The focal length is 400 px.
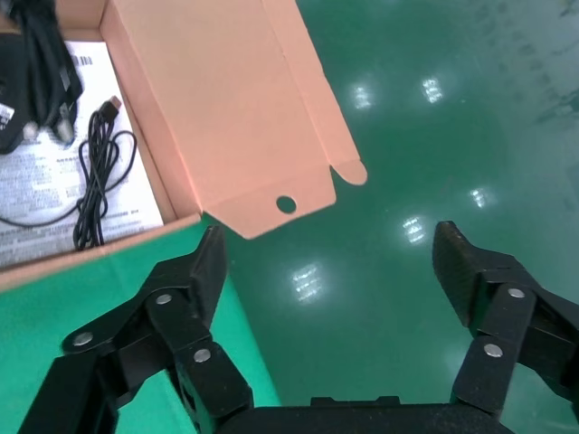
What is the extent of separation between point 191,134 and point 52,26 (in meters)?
0.153

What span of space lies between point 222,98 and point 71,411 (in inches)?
14.82

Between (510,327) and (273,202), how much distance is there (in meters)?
0.340

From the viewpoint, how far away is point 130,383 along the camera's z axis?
4.06 inches

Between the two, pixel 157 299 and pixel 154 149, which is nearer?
pixel 157 299

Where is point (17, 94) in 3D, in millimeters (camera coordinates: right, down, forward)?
(-240, -108, 357)

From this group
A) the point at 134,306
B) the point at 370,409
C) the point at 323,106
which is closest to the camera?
the point at 370,409

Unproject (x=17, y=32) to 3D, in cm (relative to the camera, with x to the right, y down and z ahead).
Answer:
(-25.1, -17.1, 37.4)

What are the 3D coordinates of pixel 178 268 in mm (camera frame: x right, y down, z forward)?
(-34, 16, 123)

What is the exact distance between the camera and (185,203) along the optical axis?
392mm

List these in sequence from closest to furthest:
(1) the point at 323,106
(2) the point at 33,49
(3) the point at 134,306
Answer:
1. (3) the point at 134,306
2. (2) the point at 33,49
3. (1) the point at 323,106

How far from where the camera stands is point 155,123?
390 millimetres

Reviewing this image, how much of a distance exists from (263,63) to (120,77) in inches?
6.11

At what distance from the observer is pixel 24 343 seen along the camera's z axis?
0.320 meters

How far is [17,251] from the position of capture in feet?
1.105

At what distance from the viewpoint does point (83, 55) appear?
0.402 metres

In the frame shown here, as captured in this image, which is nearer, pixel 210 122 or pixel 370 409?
pixel 370 409

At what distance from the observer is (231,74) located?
1.411 feet

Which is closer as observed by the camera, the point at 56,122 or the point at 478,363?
the point at 478,363

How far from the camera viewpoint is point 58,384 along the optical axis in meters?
0.082

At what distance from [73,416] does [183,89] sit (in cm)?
36.1

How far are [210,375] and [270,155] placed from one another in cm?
36.7

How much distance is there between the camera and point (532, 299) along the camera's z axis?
0.100 meters
